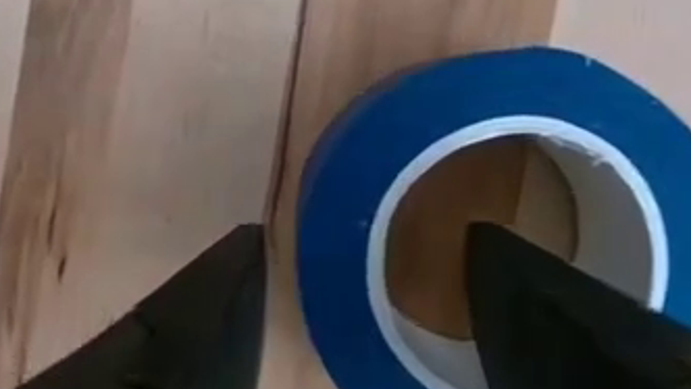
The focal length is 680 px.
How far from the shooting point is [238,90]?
0.366ft

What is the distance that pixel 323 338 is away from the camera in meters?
0.096

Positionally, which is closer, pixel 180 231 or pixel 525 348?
pixel 525 348

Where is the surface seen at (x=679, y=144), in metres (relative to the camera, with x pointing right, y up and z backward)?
(0.047, 0.007, -0.097)

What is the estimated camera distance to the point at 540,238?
0.121 meters

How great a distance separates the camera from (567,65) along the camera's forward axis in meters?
0.093

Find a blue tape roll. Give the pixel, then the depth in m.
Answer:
[346, 246], 0.093 m

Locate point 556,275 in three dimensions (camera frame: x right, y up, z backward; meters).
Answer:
(0.026, -0.010, -0.087)

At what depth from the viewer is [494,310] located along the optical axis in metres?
0.094

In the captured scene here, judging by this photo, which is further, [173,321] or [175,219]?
[175,219]

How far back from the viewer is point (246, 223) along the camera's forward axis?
10.5cm

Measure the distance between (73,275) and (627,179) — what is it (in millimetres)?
88

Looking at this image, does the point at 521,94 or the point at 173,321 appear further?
the point at 521,94

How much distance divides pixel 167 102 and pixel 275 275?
35 millimetres

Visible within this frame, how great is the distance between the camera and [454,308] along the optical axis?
4.77 inches

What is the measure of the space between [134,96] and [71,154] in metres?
0.014

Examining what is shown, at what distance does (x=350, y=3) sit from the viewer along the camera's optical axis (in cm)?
11.2
